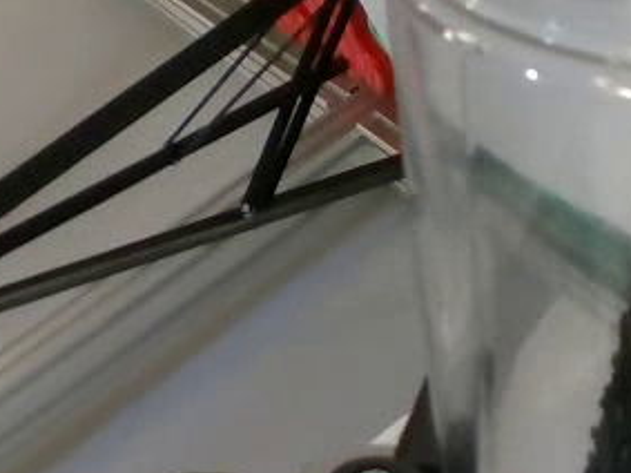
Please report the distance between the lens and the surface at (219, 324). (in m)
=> around 1.143m
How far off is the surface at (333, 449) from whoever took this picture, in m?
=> around 0.954m
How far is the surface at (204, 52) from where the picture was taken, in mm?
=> around 922mm
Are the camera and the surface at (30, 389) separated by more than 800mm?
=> yes
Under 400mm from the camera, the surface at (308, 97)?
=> no
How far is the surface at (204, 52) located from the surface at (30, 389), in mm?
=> around 377mm
